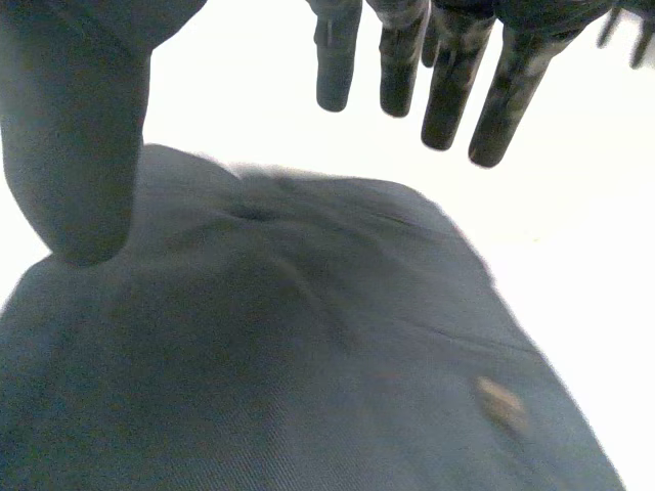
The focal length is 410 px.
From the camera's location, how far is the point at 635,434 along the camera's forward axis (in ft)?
1.77

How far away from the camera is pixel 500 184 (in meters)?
0.75

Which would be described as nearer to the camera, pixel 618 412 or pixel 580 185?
pixel 618 412

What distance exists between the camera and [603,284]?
70.8 centimetres

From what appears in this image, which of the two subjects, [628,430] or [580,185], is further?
[580,185]

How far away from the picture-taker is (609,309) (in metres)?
0.68

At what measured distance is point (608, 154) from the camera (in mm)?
707

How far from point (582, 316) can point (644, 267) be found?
0.12m

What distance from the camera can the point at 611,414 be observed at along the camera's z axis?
529 millimetres

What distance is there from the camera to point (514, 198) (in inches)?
30.49

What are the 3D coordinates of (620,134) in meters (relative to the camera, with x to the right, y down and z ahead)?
(0.505, -0.183, 0.680)

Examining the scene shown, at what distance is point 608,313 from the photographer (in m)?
0.68

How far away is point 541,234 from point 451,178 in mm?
267

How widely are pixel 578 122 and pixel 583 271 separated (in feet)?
0.91

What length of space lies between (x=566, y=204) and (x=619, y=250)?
12.4cm

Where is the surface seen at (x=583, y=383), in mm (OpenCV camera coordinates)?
(346, 188, 531)
